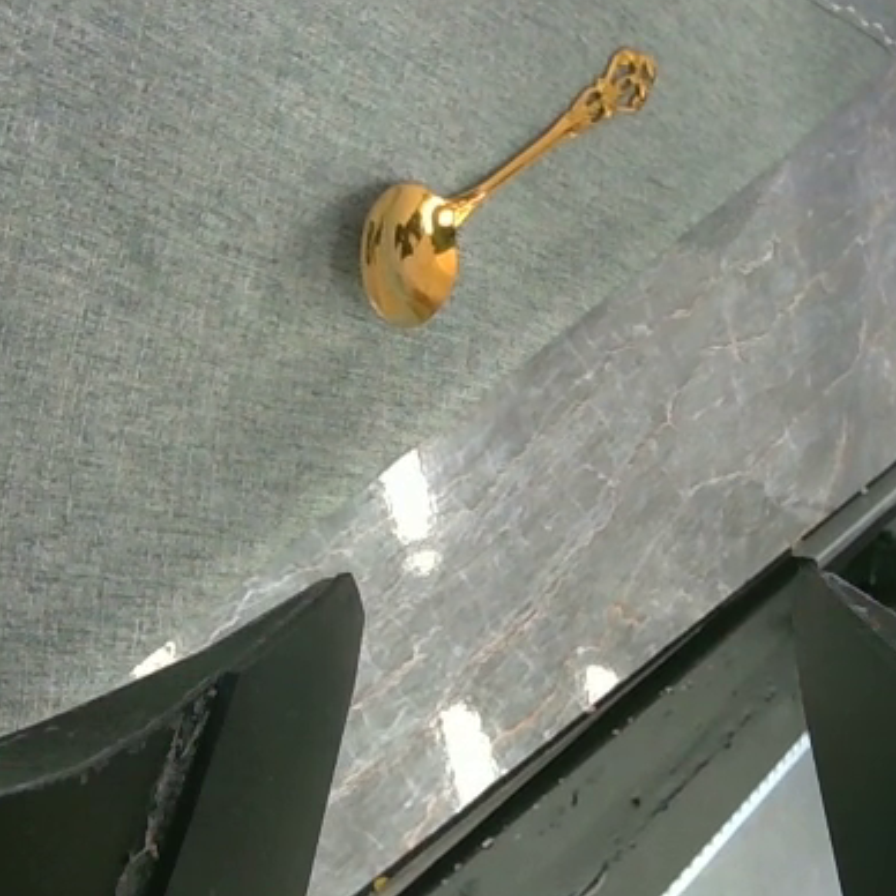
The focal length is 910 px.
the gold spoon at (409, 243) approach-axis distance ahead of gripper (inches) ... 6.5
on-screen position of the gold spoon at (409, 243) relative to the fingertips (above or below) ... above
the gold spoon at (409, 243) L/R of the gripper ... left
